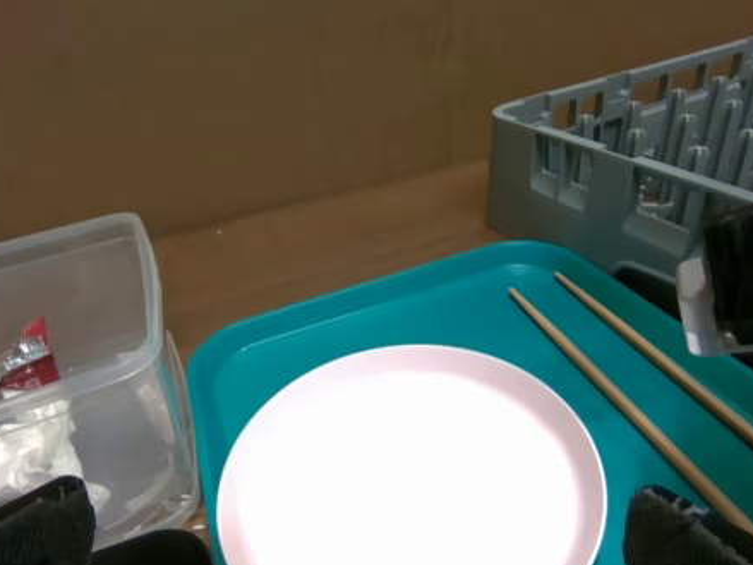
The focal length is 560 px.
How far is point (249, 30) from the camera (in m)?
0.52
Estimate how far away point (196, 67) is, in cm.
52.3
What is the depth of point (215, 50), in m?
0.52
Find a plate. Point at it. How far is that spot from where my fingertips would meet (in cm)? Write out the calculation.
Where the fingertips would meet: pixel (356, 507), depth: about 9.5 cm
Plate: pixel (412, 505), depth: about 27.7 cm
Ahead = object depth - fingertip depth = 27.7 - 9.5 = 18.2 cm
Right of the fingertips: about 2.6 cm
Down from the fingertips: about 6.3 cm
Straight-line distance = sqrt(ahead^2 + right^2 + down^2) = sqrt(18.2^2 + 2.6^2 + 6.3^2) = 19.4 cm
